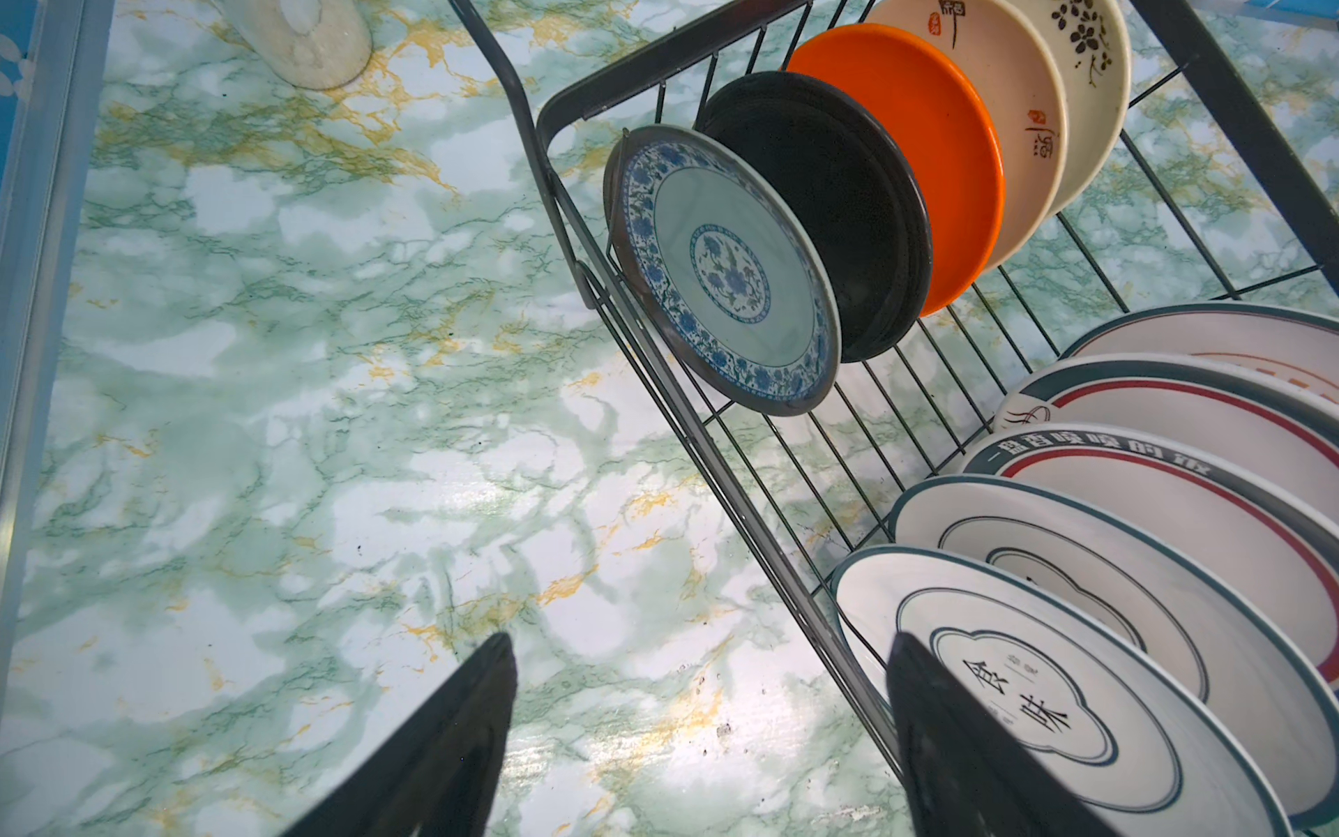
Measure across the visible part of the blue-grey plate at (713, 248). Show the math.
True size ≈ 13.8 cm
Opposite edges: (634, 130), (813, 407)
Size in pixels = √((813 - 634)² + (407 - 130)²) = 330 px
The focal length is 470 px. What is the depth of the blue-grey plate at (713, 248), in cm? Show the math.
Depth = focal length × true size / size in pixels = 470 × 13.8 / 330 = 19.7 cm
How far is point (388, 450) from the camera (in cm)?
27.3
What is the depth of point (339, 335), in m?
0.277
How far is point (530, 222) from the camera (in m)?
0.309
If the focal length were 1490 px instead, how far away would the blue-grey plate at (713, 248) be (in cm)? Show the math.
Depth = focal length × true size / size in pixels = 1490 × 13.8 / 330 = 62.3 cm
